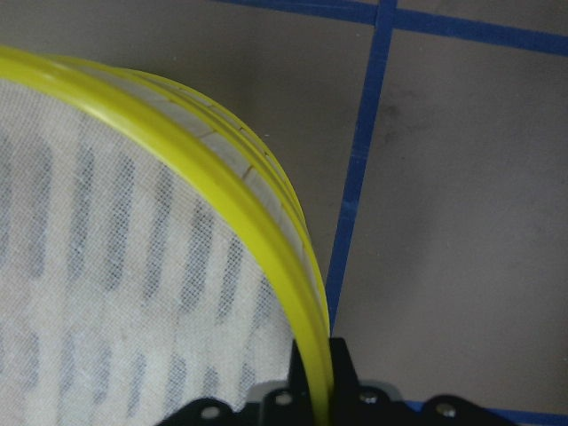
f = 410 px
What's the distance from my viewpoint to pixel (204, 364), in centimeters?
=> 18.1 centimeters
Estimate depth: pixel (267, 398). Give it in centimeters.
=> 11.4 centimeters
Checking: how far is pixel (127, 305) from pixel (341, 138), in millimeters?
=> 140 millimeters
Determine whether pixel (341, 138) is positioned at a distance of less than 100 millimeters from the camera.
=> No
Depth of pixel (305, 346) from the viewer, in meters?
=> 0.122 meters
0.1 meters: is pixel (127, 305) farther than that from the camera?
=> Yes
